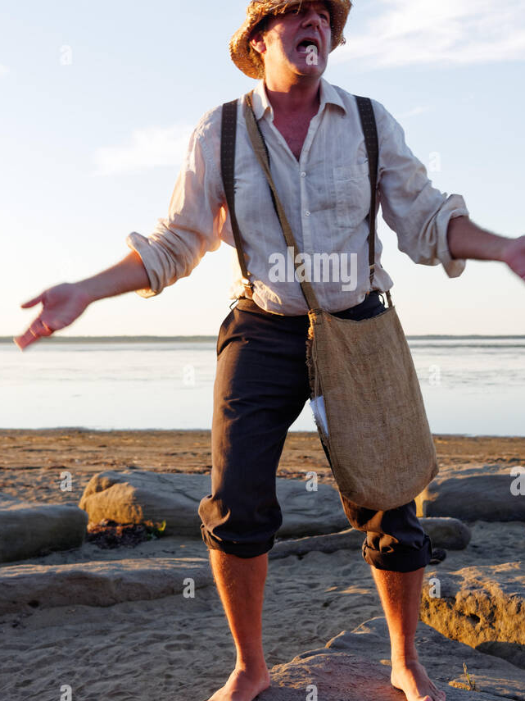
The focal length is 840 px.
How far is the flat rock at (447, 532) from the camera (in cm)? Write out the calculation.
Edges: (424, 530), (470, 530)
Real size ≈ 32.5 cm
Size in the image = 470 - 424 = 46 px
Depth = focal length * real size / size in the image = 840 * 32.5 / 46 = 593.5 cm
